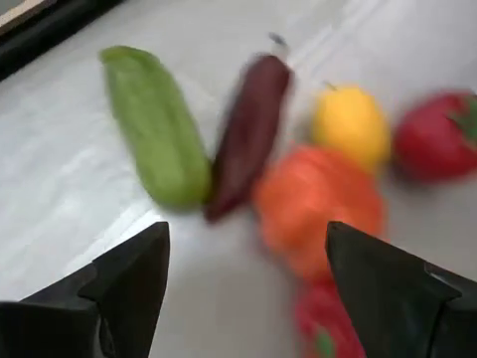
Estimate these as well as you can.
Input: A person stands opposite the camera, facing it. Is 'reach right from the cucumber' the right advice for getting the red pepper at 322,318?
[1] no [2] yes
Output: 1
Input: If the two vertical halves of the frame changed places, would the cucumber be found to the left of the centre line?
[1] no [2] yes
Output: 1
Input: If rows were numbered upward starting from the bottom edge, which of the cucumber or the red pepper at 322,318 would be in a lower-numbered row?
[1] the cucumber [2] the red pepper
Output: 2
